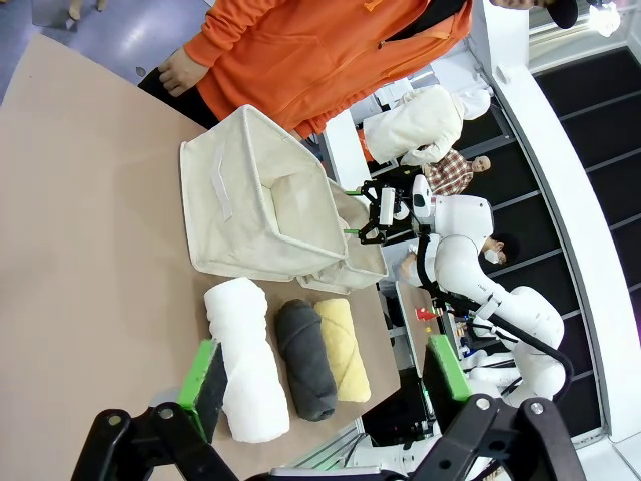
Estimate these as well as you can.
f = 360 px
| range offset the pale yellow towel located at 343,346 behind the spot at pixel 252,202 | 259 millimeters |
| viewer distance to the spot at pixel 339,142 | 1584 millimeters |
| the dark grey towel located at 305,357 depth | 582 millimeters |
| closer to viewer the spot at pixel 39,208 vs the white towel located at 245,365 | the spot at pixel 39,208 |
| closer one (the spot at pixel 530,84, the spot at pixel 390,220) | the spot at pixel 390,220 |
| depth to the spot at pixel 235,132 | 503 millimeters |
| distance from the white towel located at 245,365 to the dark grey towel located at 305,357 | 171 millimeters |
| estimated depth of the spot at pixel 583,257 | 3444 millimeters |
